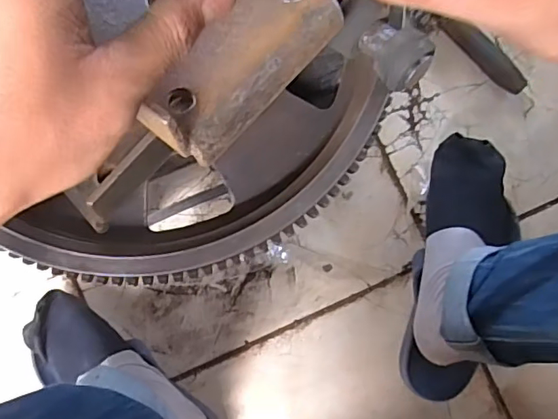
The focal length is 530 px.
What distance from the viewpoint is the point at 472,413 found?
25.59 inches

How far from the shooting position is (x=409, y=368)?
61.7cm

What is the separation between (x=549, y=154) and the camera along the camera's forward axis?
675 millimetres

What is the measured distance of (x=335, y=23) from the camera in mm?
263

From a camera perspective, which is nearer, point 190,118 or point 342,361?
point 190,118

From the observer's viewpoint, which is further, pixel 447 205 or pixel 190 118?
pixel 447 205

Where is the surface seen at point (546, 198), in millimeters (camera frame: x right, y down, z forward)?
(318, -13, 667)

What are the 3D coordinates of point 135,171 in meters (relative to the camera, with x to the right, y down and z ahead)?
(-0.074, -0.020, 0.267)

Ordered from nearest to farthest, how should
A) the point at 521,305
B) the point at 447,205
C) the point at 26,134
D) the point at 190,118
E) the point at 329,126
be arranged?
the point at 26,134, the point at 190,118, the point at 329,126, the point at 521,305, the point at 447,205

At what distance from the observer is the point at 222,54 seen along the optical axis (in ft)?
0.81

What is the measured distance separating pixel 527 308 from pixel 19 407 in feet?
1.34

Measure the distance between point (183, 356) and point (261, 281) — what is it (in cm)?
13.1

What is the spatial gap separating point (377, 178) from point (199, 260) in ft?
1.33

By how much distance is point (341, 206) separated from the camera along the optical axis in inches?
25.66

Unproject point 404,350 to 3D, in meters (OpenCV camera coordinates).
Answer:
(0.143, 0.163, 0.628)

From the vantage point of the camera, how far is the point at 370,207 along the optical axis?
656 millimetres

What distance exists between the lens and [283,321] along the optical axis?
2.098ft

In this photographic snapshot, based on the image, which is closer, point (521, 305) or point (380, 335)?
point (521, 305)

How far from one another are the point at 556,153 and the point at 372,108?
467 millimetres

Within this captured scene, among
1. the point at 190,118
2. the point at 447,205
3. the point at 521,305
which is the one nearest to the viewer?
the point at 190,118

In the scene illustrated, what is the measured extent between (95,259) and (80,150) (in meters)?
0.14

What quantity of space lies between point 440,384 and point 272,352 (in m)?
0.19

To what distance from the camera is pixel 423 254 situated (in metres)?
0.61
